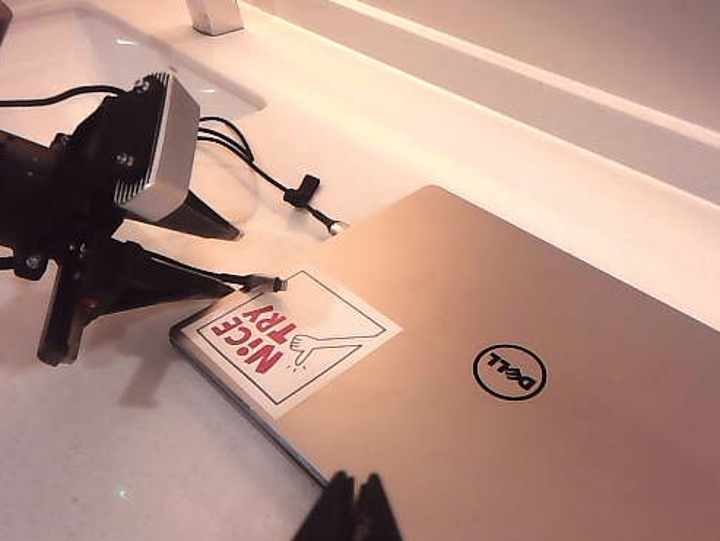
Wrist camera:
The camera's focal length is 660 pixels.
- By how much, and which way, is the flat silver-grey laptop near (587, 478) off to the side of the gripper? Answer in a sentence.
- The left-right offset of the flat silver-grey laptop near (587, 478) with respect to the end effector is 8.4 cm right.
- Please estimate how far the flat silver-grey laptop near (587, 478) lies ahead of the gripper tips along its pointing axis. Answer in a sentence.
- The approach depth from the fingertips to the flat silver-grey laptop near (587, 478) is about 14.9 cm.
